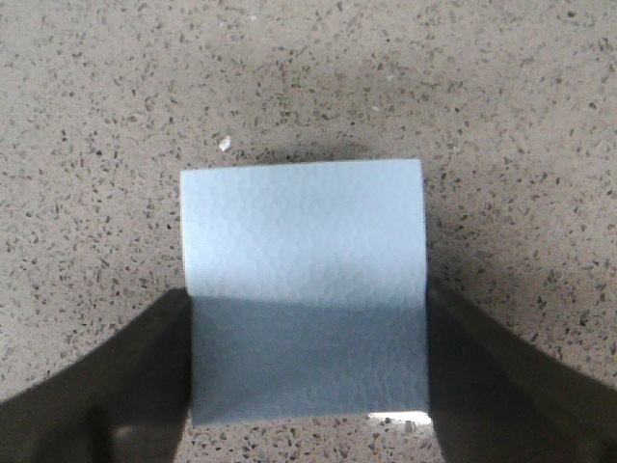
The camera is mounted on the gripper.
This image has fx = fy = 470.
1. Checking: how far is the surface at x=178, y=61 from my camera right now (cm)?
About 18.6 cm.
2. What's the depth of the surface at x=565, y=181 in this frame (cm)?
Approximately 17.5 cm.
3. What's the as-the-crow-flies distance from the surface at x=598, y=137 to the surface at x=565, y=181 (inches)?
roughly 0.8 in
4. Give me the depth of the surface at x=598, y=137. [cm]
17.6 cm or so.
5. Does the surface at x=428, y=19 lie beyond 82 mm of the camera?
Yes
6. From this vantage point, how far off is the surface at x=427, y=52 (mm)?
The surface at x=427, y=52 sits about 182 mm away.
